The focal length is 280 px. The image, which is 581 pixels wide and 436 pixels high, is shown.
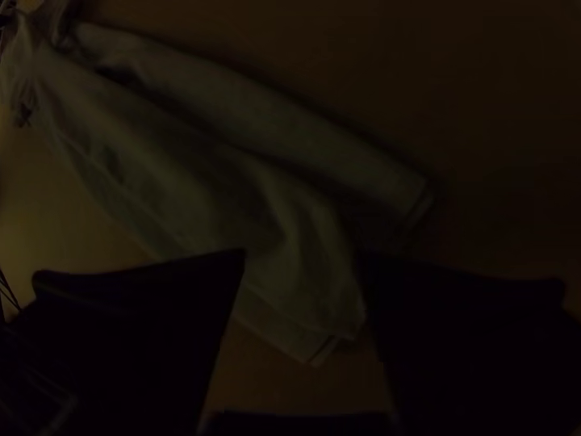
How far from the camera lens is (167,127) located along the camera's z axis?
0.17 meters

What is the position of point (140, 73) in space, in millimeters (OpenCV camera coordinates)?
(-122, -110, 175)

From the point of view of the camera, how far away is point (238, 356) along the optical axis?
0.21 meters

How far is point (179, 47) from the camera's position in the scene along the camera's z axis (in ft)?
0.57

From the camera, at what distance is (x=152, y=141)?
0.16 meters

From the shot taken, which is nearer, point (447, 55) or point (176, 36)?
point (447, 55)

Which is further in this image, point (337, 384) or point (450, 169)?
point (337, 384)

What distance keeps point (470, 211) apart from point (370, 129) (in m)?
0.09

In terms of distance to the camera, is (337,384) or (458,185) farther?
(337,384)

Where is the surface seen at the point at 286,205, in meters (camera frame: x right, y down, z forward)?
(-0.002, -0.007, 0.154)

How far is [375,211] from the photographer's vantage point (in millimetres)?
163

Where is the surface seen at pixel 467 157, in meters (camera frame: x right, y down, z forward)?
(0.115, -0.036, 0.151)

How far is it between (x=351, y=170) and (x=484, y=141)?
0.314ft

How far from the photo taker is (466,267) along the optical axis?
0.534 feet

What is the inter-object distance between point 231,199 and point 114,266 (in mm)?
157

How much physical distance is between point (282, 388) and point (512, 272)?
0.670ft

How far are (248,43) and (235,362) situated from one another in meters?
0.25

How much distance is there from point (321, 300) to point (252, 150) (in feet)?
0.33

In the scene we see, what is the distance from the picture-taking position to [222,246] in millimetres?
159

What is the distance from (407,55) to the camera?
0.15 m

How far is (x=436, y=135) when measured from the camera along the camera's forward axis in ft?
0.50
